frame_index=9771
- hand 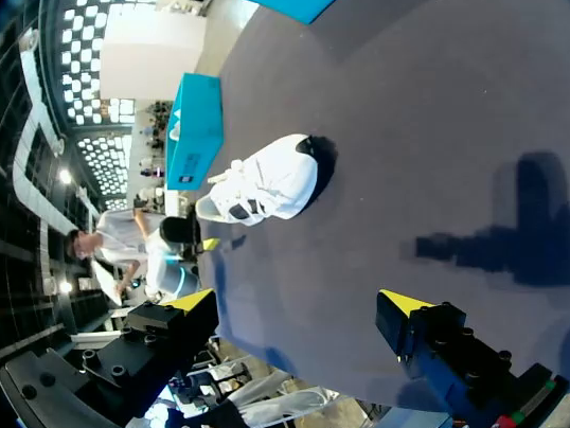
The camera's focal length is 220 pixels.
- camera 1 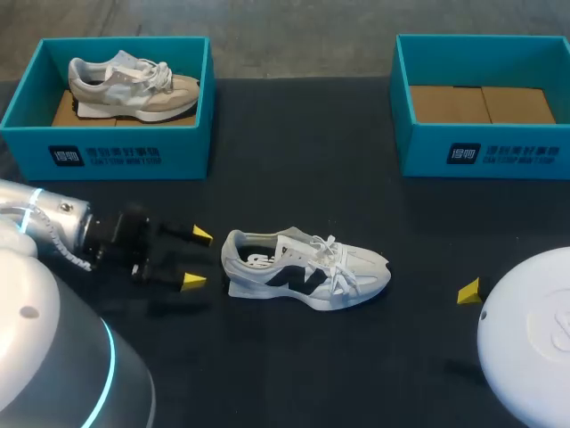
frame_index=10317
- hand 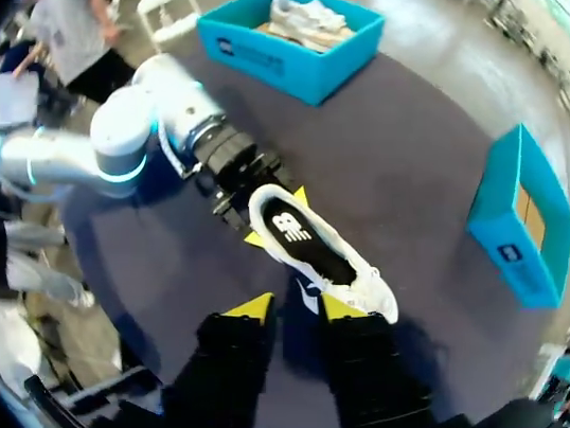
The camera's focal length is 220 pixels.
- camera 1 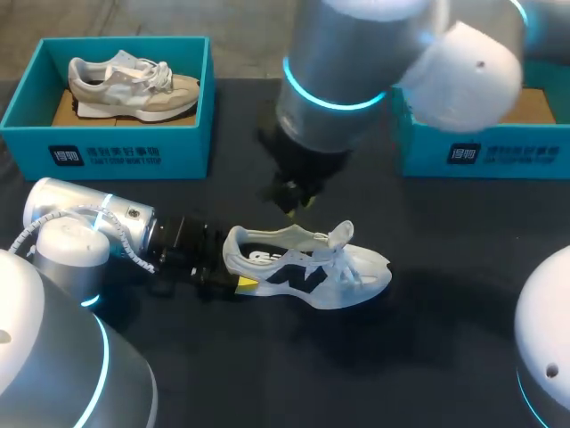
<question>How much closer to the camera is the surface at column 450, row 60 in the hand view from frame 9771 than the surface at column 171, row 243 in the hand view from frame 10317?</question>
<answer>23.4 cm.</answer>
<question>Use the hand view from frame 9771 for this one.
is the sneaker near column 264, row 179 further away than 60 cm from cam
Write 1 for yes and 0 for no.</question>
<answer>0</answer>
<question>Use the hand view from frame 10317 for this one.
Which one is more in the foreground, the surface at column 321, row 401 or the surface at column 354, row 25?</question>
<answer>The surface at column 321, row 401.</answer>
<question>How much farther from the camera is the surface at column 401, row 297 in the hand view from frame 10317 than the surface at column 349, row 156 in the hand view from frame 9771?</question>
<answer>6.7 cm.</answer>
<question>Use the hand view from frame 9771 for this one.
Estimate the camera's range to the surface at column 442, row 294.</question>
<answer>17.6 cm.</answer>
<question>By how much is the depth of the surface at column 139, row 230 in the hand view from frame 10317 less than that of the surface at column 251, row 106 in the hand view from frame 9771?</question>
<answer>9.3 cm.</answer>
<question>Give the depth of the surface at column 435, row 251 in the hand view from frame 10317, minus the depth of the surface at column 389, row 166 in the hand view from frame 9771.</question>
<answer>12.7 cm.</answer>
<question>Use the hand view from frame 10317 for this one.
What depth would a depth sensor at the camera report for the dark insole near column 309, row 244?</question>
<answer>32.5 cm.</answer>
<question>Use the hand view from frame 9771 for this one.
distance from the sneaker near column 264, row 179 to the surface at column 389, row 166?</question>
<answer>16.6 cm.</answer>
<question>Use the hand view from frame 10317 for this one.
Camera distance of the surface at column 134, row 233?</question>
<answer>38.1 cm.</answer>
